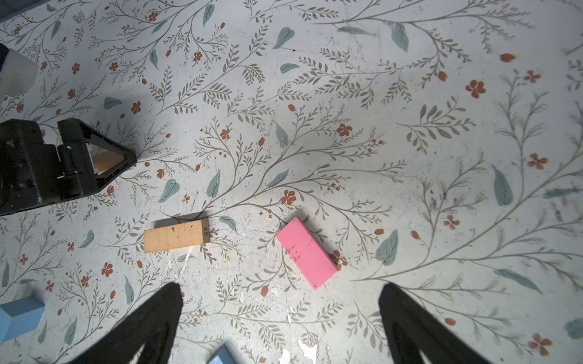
From the camera, how far is the pink bar at column 305, row 252? Reply in plain English. From where the picture was taken, the pink bar at column 305, row 252 is about 197 mm away.
Quick one: depth of the point at column 416, row 112? Reply in plain English. The point at column 416, row 112 lies at roughly 207 mm from the camera.
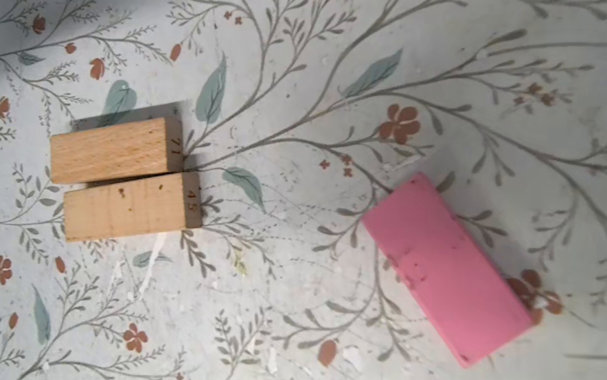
From the camera, how far is the point at column 238, row 70? Reply in plain English. From where the picture was taken, the point at column 238, row 70 is about 202 mm away.
Quick one: depth of the point at column 325, row 308? Reply in plain English. The point at column 325, row 308 lies at roughly 187 mm from the camera.
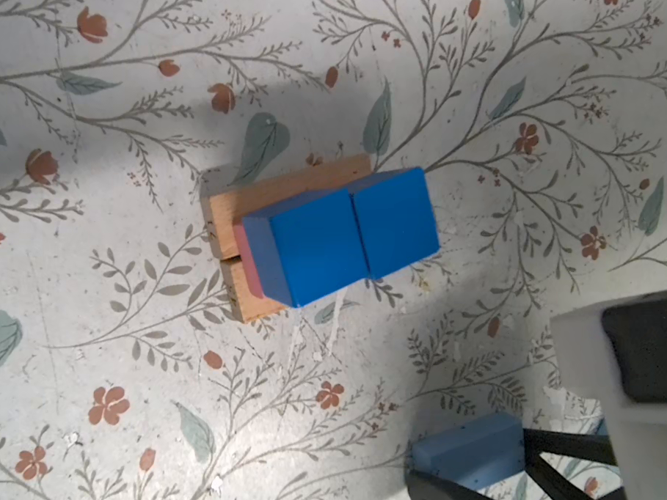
From the camera, how far is the point at column 232, row 331? Reply in plain English. From where the picture was taken, the point at column 232, row 331 is about 215 mm away.
Quick one: depth of the point at column 5, row 236? Reply in plain English. The point at column 5, row 236 lies at roughly 167 mm from the camera.
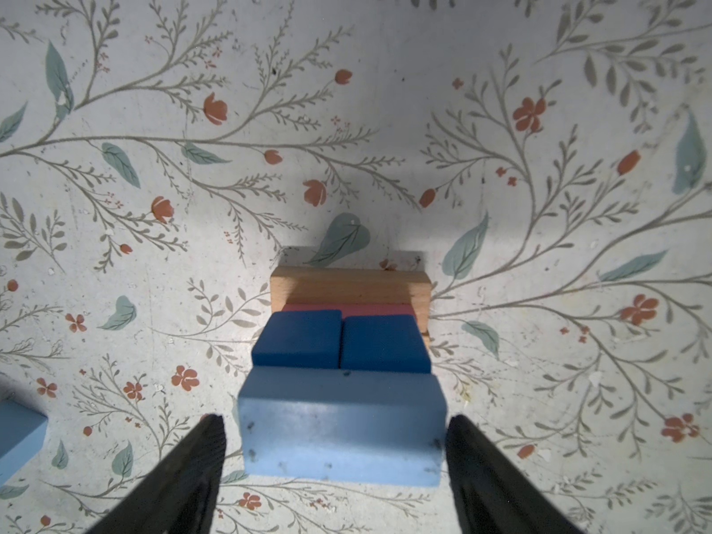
From the camera, how far is the light blue bar at column 341, row 430? Reply in plain English. From where the picture was taken, the light blue bar at column 341, row 430 is about 85 mm away.
Quick one: depth of the point at column 330, row 128? Reply in plain English. The point at column 330, row 128 lies at roughly 132 mm from the camera.
